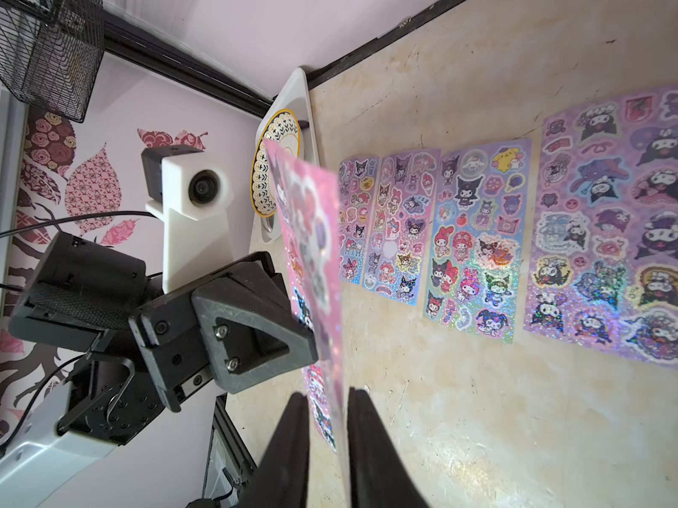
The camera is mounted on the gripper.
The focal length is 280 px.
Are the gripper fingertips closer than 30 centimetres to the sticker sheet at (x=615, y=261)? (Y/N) Y
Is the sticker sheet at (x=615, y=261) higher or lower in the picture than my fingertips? higher
